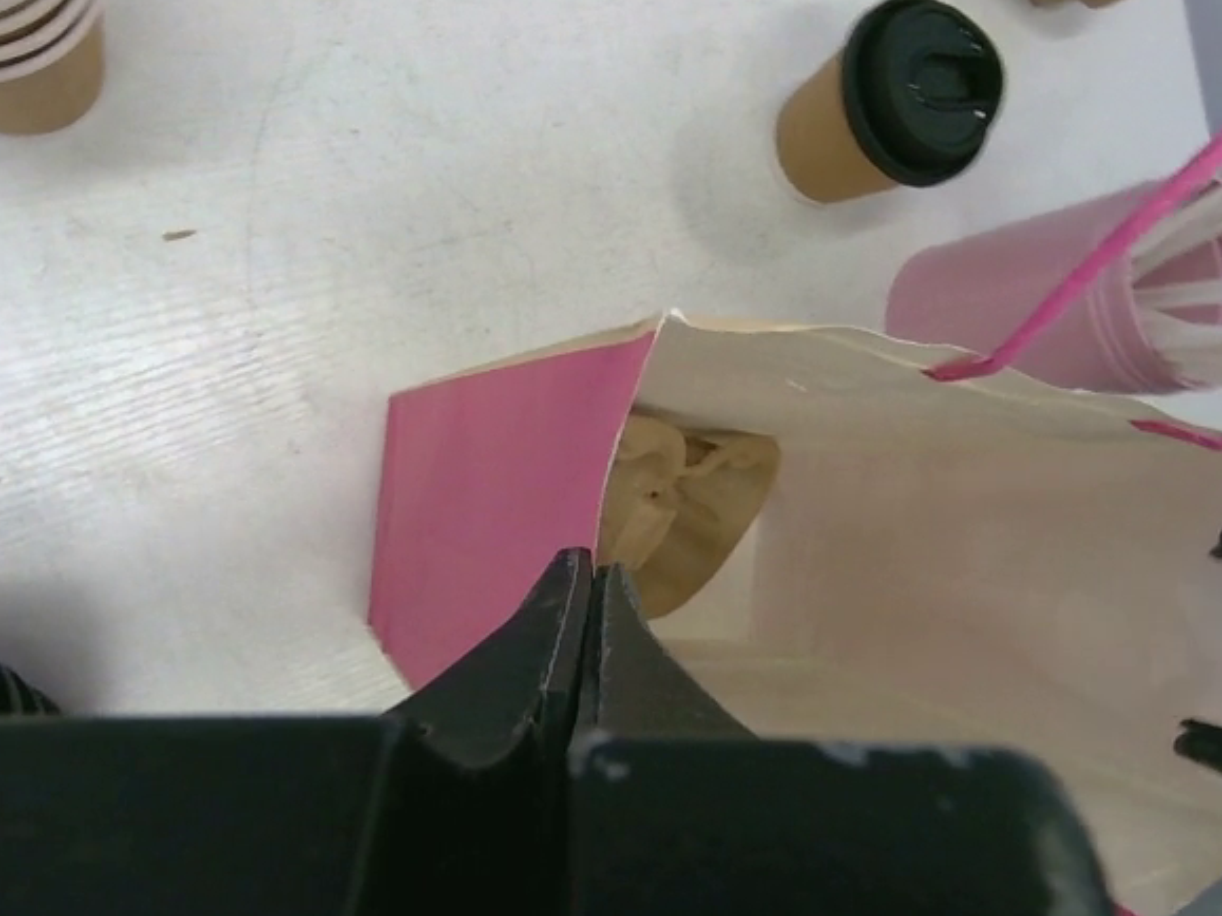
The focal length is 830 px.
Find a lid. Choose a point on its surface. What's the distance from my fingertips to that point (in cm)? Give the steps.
Where the fingertips would meet: at (592, 575), depth ≈ 14.9 cm
Lid: at (923, 74), depth ≈ 38.3 cm
Ahead = object depth − fingertip depth = 38.3 − 14.9 = 23.4 cm
Right of the fingertips ≈ 14.6 cm
Down from the fingertips ≈ -20.6 cm
Total distance = √(ahead² + right² + down²) = √(23.4² + 14.6² + (-20.6)²) = 34.4 cm
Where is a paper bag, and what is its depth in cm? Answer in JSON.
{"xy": [1049, 554], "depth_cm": 30.9}
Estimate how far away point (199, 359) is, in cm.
35.5
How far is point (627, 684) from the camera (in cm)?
8.7
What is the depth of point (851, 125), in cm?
38.6
